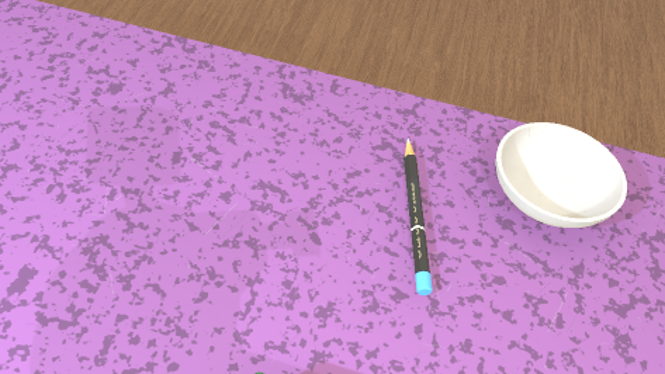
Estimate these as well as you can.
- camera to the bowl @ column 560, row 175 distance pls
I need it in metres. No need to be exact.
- Roughly 0.52 m
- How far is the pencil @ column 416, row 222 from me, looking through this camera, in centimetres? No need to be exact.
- Roughly 47 cm
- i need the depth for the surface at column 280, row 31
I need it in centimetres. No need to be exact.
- Roughly 209 cm
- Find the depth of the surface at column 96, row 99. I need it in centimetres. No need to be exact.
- Roughly 52 cm
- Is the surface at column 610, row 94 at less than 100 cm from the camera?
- No
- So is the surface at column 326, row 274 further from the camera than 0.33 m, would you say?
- Yes
